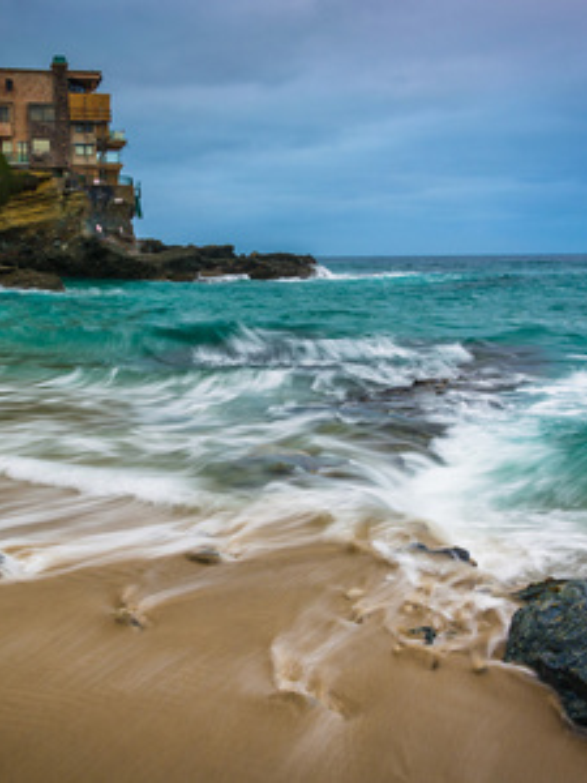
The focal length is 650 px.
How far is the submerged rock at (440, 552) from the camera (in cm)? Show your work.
Opposite edges: (409, 545), (476, 563)
Real size ~ 32.2 cm
Apparent size = sqrt((476 - 409)**2 + (563 - 545)**2) = 69 px
Distance from the camera = focal length * real size / apparent size = 650 * 32.2 / 69 = 303.3 cm
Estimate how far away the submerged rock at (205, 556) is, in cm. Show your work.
Opposite edges: (183, 555), (221, 555)
Real size ~ 16.9 cm
Apparent size = 221 - 183 = 38 px
Distance from the camera = focal length * real size / apparent size = 650 * 16.9 / 38 = 289.1 cm
